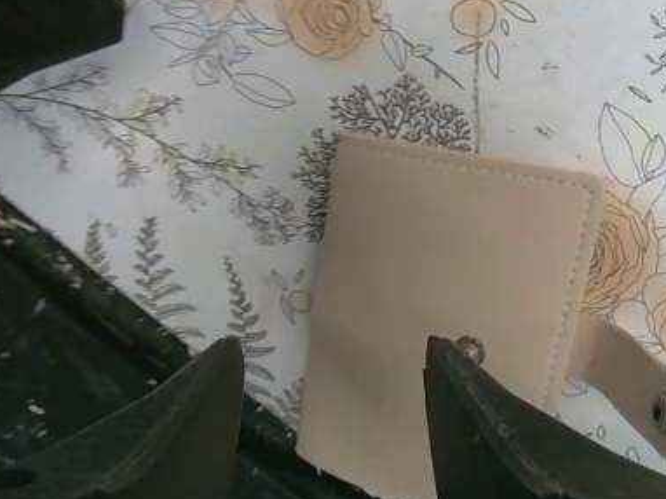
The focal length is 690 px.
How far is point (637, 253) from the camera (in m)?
0.20
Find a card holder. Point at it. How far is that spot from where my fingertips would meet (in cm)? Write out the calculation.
Where the fingertips would meet: at (332, 356), depth: about 14.9 cm
Card holder: at (461, 245), depth: about 18.2 cm
Forward = object depth - fingertip depth = 18.2 - 14.9 = 3.3 cm
Right of the fingertips: about 3.4 cm
Down from the fingertips: about -2.5 cm
Straight-line distance = sqrt(forward^2 + right^2 + down^2) = sqrt(3.3^2 + 3.4^2 + (-2.5)^2) = 5.4 cm
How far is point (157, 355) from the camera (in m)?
0.24
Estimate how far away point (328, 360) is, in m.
0.21
